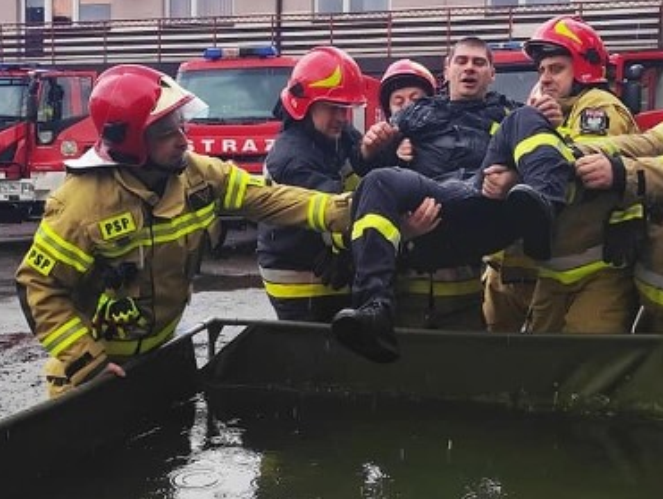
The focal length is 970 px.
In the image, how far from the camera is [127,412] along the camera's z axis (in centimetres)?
328

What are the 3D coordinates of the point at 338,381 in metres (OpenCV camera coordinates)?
(0.03, 0.52, 3.83)

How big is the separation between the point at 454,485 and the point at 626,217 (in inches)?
46.8

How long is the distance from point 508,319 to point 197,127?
29.5ft

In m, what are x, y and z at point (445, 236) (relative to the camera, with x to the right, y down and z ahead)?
(0.41, -0.05, 3.47)

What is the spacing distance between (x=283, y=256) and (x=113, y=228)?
106cm

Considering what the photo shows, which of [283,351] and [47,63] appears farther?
[47,63]

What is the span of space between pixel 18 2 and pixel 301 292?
21.6 meters

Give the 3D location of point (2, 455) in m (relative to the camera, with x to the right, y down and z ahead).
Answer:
(-0.85, 0.53, 2.56)

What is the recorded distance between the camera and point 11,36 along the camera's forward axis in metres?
21.8

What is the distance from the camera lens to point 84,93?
15179 mm

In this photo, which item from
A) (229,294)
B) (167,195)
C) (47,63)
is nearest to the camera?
(167,195)

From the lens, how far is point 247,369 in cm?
398

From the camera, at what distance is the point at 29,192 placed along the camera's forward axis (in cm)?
1450

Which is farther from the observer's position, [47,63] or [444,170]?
[47,63]

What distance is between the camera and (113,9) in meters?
22.8

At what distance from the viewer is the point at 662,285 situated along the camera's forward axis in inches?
139

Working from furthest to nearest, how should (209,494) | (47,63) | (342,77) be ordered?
(47,63), (342,77), (209,494)

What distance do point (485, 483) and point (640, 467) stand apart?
502 mm

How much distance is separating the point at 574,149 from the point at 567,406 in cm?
96

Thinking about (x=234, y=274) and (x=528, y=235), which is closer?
(x=528, y=235)

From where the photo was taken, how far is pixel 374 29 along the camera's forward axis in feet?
63.2

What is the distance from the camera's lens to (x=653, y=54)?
1214 cm
